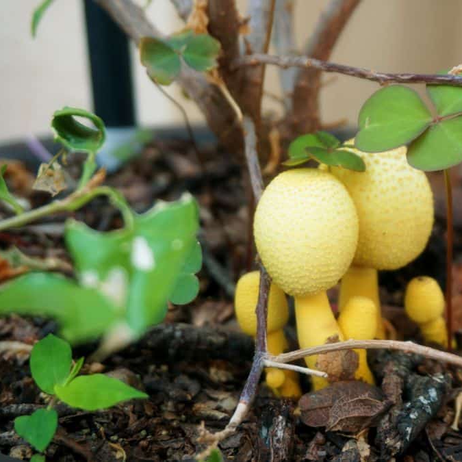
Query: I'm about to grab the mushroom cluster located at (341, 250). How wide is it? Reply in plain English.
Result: The true width of the mushroom cluster located at (341, 250) is 5.8 cm.
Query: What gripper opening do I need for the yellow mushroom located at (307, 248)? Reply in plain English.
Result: A grasp on the yellow mushroom located at (307, 248) requires a jaw opening of about 2.5 cm.
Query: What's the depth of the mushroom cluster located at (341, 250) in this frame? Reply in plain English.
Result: The mushroom cluster located at (341, 250) sits 26.7 cm from the camera.
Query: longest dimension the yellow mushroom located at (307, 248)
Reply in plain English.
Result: The longest side of the yellow mushroom located at (307, 248) is approximately 5.6 cm.
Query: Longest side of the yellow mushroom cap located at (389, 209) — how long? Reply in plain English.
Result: The longest visible dimension of the yellow mushroom cap located at (389, 209) is 3.2 cm.
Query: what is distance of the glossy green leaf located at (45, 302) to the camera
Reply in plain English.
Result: In camera coordinates, the glossy green leaf located at (45, 302) has a depth of 19.2 cm.
